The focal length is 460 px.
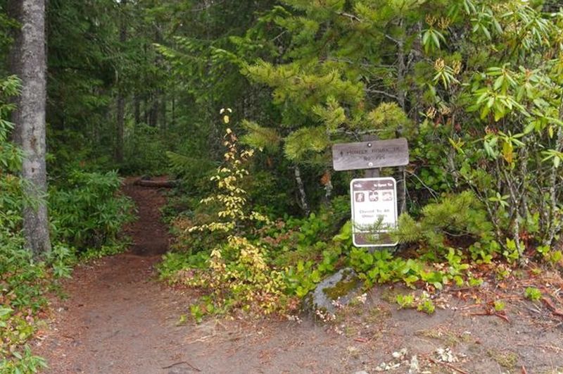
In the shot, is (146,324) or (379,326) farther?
(146,324)

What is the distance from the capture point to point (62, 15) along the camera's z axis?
32.8 feet

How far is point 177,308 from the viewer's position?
6.43 metres

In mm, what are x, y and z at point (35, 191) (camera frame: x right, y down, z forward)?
(-3524, 60, 6656)

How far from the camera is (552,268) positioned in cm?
476

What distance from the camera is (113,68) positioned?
11.3 m

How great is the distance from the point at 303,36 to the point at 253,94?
393 cm

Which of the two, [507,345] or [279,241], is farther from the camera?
[279,241]

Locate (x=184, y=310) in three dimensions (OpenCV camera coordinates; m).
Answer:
(-1.31, 1.66, 6.27)

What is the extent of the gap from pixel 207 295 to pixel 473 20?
472 cm

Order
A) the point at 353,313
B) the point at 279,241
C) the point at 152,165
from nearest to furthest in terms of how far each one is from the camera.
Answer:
the point at 353,313, the point at 279,241, the point at 152,165

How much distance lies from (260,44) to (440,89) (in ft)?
10.2

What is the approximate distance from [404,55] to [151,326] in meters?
4.57

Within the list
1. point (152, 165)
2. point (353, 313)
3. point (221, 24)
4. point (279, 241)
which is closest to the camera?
point (353, 313)

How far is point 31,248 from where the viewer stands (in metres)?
7.45

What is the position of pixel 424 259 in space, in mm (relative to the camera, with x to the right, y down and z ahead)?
(1558, 789, 5055)

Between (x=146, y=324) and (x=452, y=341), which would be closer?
(x=452, y=341)

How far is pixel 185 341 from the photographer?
5293 mm

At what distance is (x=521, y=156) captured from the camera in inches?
186

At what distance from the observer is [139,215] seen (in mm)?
13758

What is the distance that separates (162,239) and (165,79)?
4.08 metres

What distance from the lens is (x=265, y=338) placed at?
5.04 meters

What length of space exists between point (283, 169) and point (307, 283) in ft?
12.3
